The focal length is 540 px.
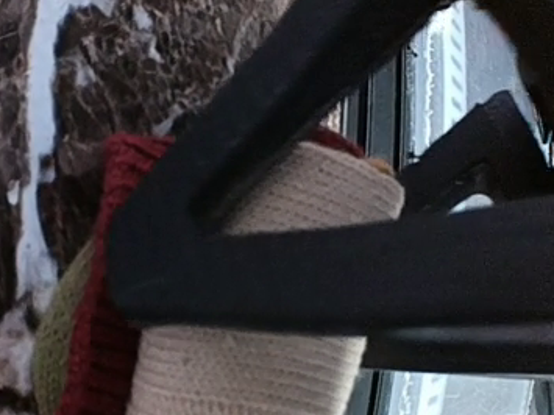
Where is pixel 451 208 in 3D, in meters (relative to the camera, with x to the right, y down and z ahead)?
(0.038, 0.000, 0.113)

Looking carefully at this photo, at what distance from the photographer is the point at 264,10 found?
132 millimetres

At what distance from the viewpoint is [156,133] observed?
102 millimetres

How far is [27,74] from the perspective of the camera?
7.9 cm

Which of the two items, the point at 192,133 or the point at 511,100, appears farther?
the point at 511,100

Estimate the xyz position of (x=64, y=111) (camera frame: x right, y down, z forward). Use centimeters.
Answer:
(-3.5, -1.7, 8.5)

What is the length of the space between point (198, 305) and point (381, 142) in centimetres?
13.5

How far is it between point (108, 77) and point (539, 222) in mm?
76

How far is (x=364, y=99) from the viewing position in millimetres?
179

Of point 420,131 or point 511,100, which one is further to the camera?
point 420,131

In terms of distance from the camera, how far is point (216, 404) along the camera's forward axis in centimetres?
7.0

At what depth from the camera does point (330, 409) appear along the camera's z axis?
77 millimetres

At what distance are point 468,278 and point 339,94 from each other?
1.15 inches

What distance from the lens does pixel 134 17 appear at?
97 mm

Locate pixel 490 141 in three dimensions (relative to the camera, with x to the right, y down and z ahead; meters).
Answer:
(0.047, -0.015, 0.111)

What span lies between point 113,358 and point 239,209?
3.0 cm

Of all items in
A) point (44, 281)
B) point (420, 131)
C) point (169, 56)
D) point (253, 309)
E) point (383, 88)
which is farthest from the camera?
point (420, 131)

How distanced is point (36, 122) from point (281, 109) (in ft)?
0.139

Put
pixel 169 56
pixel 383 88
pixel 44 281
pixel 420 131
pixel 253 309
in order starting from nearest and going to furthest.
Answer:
pixel 253 309 < pixel 44 281 < pixel 169 56 < pixel 383 88 < pixel 420 131

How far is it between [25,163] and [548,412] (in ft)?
3.227

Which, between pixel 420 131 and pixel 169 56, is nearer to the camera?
pixel 169 56

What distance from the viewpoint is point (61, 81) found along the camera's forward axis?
0.084 metres

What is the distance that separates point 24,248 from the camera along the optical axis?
7.9cm
